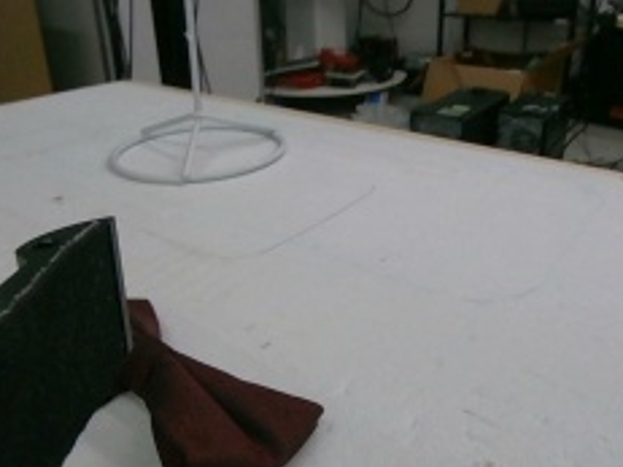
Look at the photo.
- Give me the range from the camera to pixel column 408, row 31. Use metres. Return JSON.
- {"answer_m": 3.395}
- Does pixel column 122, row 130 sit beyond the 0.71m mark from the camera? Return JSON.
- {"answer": false}
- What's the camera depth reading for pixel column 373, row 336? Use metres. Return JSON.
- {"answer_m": 0.246}
